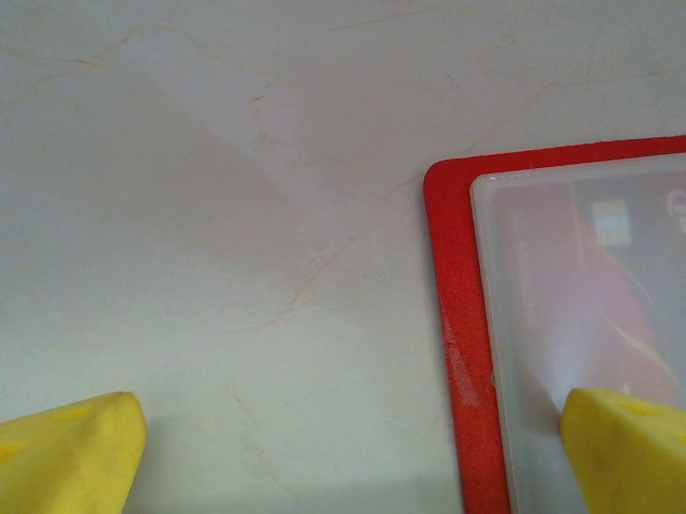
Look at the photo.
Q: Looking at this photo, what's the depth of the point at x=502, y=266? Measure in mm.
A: about 105 mm
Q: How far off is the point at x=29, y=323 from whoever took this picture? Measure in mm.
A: about 109 mm
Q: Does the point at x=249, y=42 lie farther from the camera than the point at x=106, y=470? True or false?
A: true
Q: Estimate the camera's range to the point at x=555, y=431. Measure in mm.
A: about 98 mm
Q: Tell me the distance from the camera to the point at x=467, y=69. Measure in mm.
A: about 113 mm
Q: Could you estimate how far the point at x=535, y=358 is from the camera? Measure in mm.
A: about 101 mm
